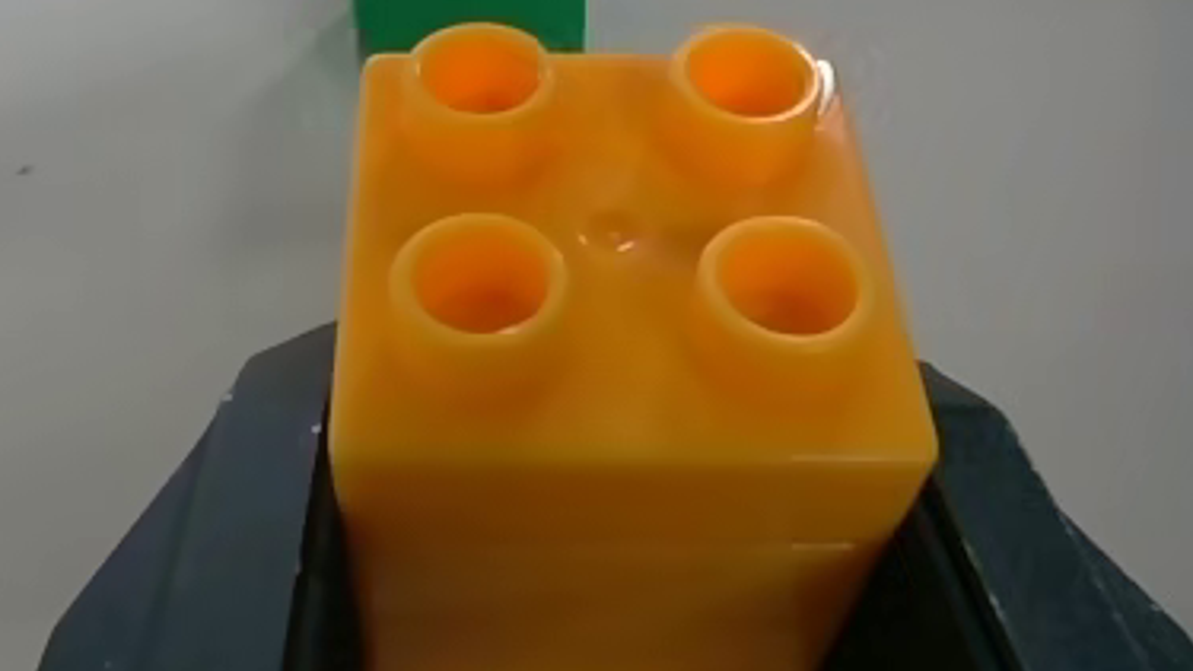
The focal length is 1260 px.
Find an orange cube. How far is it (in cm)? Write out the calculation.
Location: (631, 424)
Endpoints: (335, 373), (917, 373)
Apparent span = 917 - 335 = 582 px
Physical span ≈ 3.3 cm
Depth = focal length · physical span / apparent span = 1260 · 3.3 / 582 = 7.1 cm
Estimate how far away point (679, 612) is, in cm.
7.8
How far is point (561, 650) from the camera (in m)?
0.081
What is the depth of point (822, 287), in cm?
7.3
